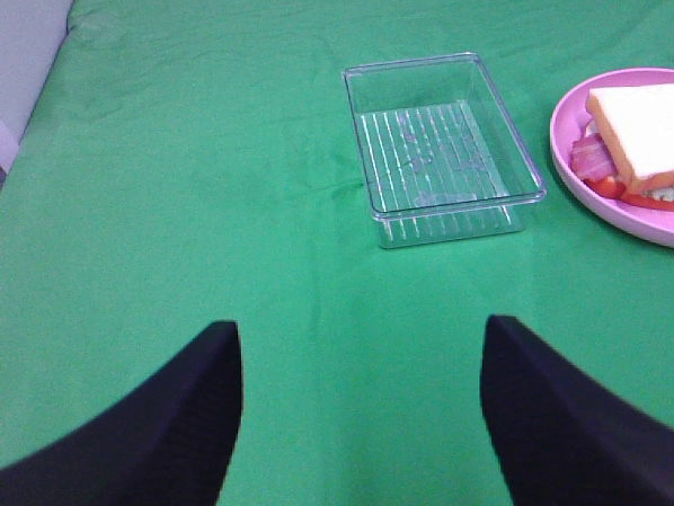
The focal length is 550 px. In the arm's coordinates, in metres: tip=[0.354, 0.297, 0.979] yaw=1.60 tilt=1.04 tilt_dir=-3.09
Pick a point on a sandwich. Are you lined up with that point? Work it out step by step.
Sandwich: at (647, 151)
Where the gripper would land, going straight down: below the picture
Error right in the picture ≈ 0.221 m
Error up in the picture ≈ 0.257 m
Picture right, in the arm's axes = (cos(yaw), sin(yaw)) = (cos(1.60), sin(1.60)) = (-0.029, 1.000)
Picture up, in the arm's axes = (-sin(yaw), cos(yaw)) = (-1.000, -0.029)
Move = error right × picture right + error up × picture up = 0.221 × (-0.029, 1.000) + 0.257 × (-1.000, -0.029) = (-0.263, 0.214) m
Target = tip + move = (0.354, 0.297) + (-0.263, 0.214) = (0.091, 0.511) m
Length of the move = √((-0.263)² + 0.214²) = 0.339 m
Lined up (within 0.02 m)? 0.339 ≥ 0.02, so no
